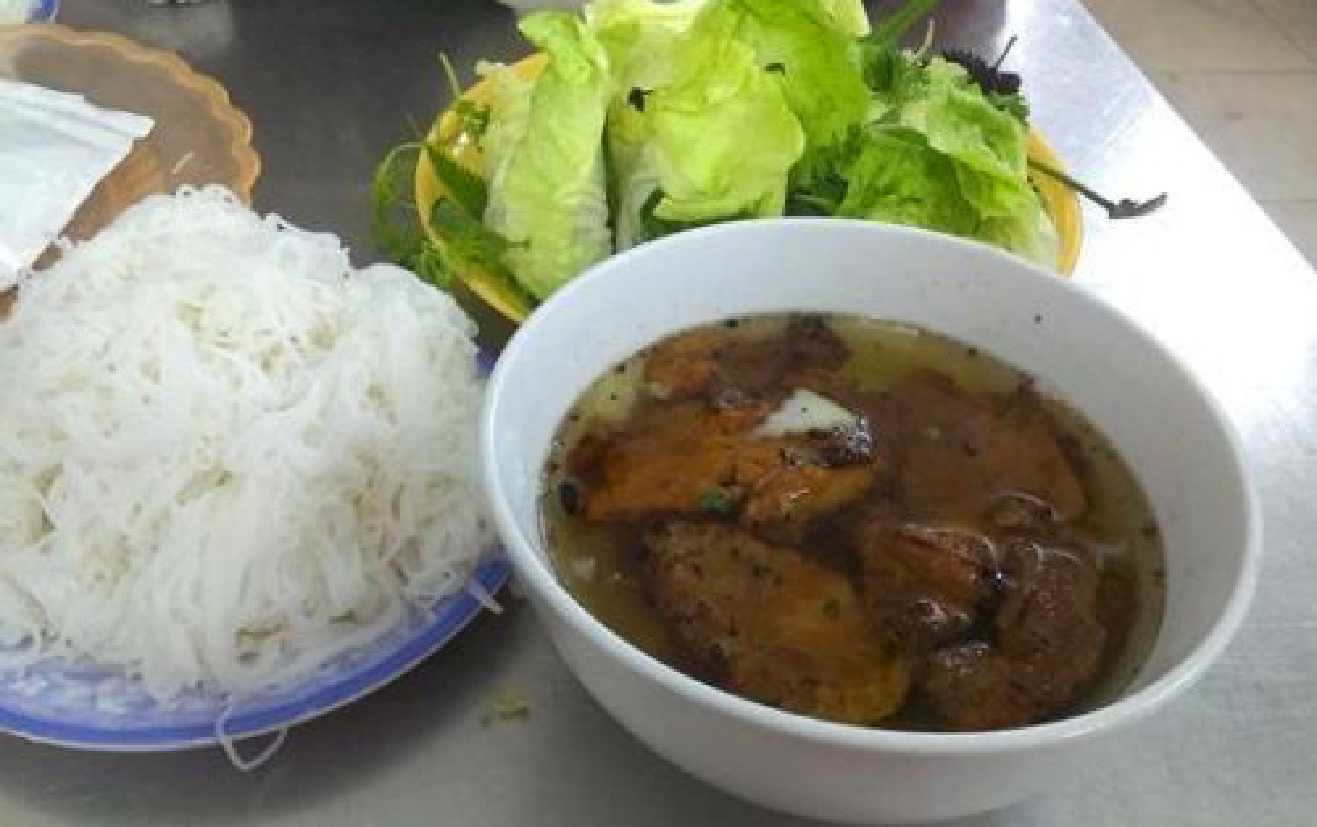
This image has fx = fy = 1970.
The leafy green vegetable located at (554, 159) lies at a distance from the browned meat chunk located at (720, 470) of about 0.132 m.
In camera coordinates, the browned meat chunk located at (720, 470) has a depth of 0.432 m.
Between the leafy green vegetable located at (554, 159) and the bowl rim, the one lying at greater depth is the leafy green vegetable.
